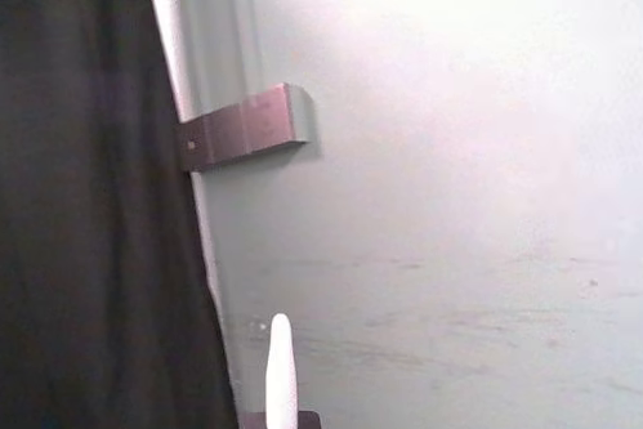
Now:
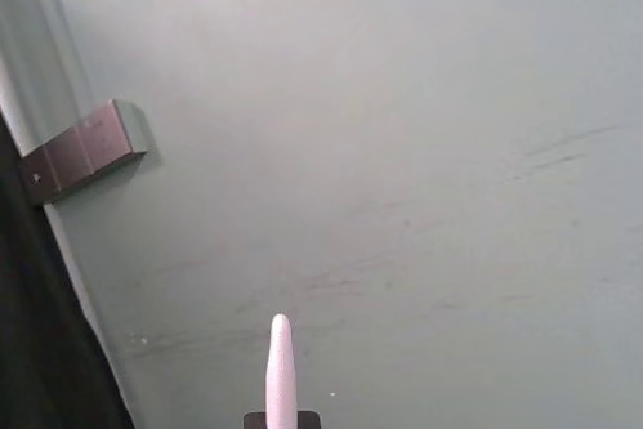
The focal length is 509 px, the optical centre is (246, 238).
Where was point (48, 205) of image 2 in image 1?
[196, 173]
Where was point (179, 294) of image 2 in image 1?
[310, 291]
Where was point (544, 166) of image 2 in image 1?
out of view
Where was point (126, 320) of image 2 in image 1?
[250, 302]
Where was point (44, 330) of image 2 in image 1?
[171, 293]
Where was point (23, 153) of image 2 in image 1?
[183, 119]
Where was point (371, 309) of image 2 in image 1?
[522, 364]
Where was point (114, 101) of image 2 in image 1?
[285, 85]
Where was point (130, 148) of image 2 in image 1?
[293, 136]
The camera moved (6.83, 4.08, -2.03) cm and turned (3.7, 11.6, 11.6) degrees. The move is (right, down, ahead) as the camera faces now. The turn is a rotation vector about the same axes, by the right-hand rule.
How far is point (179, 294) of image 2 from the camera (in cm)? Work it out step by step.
In image 1: (310, 291)
Lens distortion: small
With the camera's turn undone = (310, 291) rotated by (-3.7, -11.6, -11.6) degrees = (220, 320)
Disparity in x = 220 - 179 = 41 px
Pixels from centre = 220 - 246 = -26 px
Depth = (focal length * move right - pixels from centre * move ahead) / disparity = (509 * 6.83 - (-26) * (-2.03)) / 41 = (3476.47 - 52.78) / 41 = 3423.69 / 41 = 83.5 cm
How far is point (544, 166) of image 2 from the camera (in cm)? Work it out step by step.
In image 1: out of view, so can't triangulate
Depth by eye: about 55.7 cm
